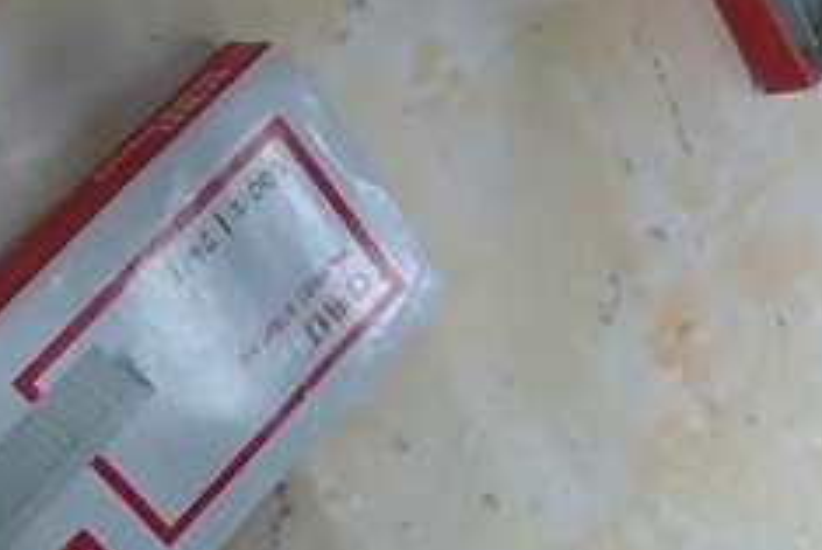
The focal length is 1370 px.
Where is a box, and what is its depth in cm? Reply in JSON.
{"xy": [61, 453], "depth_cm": 14.7}
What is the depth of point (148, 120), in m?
0.156
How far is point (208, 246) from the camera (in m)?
0.153
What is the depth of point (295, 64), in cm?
16.8
